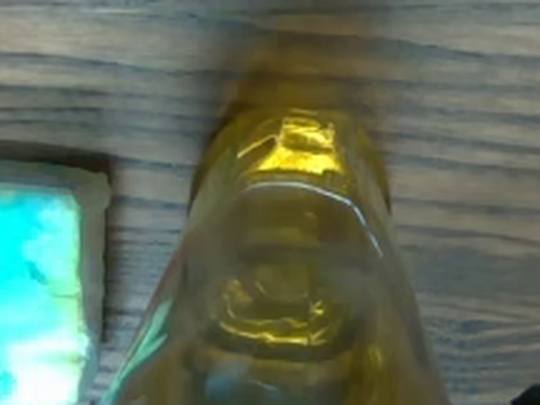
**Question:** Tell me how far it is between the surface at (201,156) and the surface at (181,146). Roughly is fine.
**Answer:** 6 millimetres.

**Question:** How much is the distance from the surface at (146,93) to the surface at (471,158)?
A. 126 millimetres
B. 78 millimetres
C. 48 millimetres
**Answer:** B

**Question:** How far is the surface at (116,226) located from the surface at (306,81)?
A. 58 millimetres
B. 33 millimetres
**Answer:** A

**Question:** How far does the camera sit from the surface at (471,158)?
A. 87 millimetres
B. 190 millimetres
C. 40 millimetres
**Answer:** B

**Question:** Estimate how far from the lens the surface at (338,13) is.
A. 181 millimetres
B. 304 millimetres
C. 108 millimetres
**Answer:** A

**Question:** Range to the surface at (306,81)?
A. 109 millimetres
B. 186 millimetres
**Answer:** B

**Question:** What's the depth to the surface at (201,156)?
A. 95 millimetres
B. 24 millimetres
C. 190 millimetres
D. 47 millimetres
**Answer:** C

